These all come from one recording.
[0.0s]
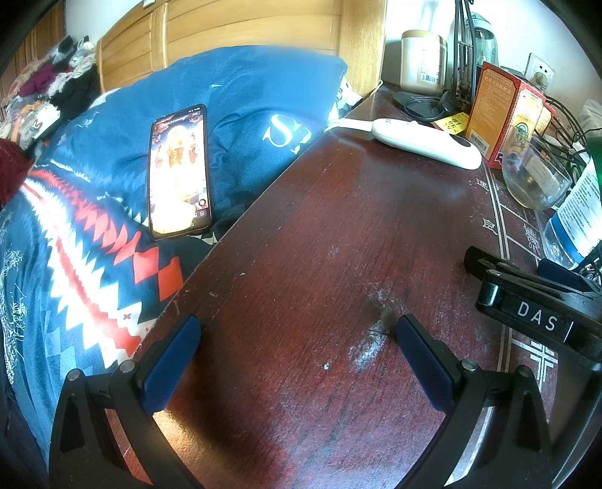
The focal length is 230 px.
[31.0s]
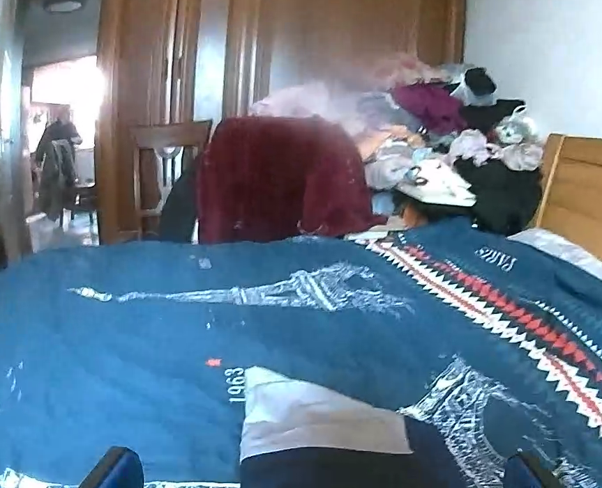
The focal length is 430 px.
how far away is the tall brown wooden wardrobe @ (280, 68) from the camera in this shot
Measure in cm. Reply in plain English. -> 211.7cm from the camera.
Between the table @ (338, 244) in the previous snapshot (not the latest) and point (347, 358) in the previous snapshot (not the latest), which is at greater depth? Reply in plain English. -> The farther one is the table @ (338, 244) in the previous snapshot (not the latest).
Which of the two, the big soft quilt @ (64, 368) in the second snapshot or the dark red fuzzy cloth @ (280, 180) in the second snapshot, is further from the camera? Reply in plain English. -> The dark red fuzzy cloth lies farther out.
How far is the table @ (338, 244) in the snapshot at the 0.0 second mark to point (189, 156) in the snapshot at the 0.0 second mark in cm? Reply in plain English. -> The distance is about 19.5cm.
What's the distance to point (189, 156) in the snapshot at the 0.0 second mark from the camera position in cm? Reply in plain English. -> About 22.3cm.
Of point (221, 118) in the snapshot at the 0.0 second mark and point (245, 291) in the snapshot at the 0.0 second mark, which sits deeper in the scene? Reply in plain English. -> The more distant is point (221, 118) in the snapshot at the 0.0 second mark.
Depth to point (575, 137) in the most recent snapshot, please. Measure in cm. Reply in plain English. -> 136.5cm or so.
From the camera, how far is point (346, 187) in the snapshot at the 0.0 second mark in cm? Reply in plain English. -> Estimated at 17.6cm.
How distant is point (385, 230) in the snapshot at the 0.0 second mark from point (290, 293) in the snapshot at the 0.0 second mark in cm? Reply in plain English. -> I'd say 7.8cm.
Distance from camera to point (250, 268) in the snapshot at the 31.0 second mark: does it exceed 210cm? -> No.
